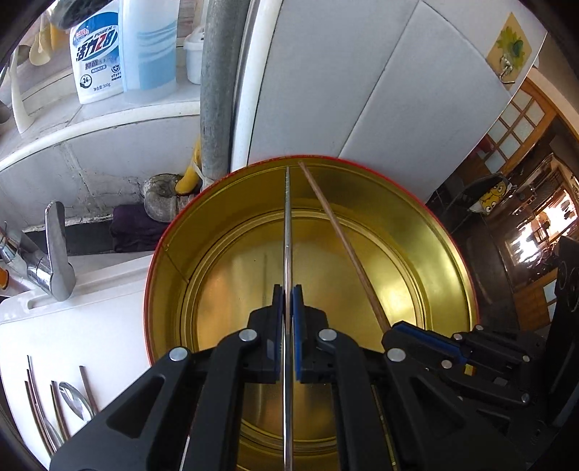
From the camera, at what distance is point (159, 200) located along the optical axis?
23.5 centimetres

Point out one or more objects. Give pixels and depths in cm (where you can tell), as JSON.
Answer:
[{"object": "round gold-lined tin", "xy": [174, 254], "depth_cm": 14.3}, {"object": "spoon", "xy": [74, 397]}, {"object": "detergent bottle", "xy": [95, 51]}, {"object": "metal chopstick", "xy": [288, 225], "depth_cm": 15.3}, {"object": "wooden chopstick", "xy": [351, 249]}]

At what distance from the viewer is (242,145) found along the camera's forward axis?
0.558 feet

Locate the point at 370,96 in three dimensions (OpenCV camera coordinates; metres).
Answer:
(0.066, -0.111, 0.141)

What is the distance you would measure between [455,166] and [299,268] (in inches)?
10.35

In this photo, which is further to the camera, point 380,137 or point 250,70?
point 380,137

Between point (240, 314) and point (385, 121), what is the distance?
0.713ft

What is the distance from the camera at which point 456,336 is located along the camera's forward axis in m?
0.104

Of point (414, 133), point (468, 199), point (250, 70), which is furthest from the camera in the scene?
point (468, 199)

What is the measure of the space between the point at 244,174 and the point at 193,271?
10.0 centimetres

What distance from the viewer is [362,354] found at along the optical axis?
68mm

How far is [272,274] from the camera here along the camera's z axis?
215 mm

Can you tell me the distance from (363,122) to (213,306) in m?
0.209

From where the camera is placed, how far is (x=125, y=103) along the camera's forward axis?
0.157 m

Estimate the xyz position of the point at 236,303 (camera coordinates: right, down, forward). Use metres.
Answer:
(-0.046, 0.060, 0.193)

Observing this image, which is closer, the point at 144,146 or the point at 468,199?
the point at 144,146

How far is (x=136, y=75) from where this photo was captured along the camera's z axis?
0.430 ft

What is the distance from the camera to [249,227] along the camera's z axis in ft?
0.763
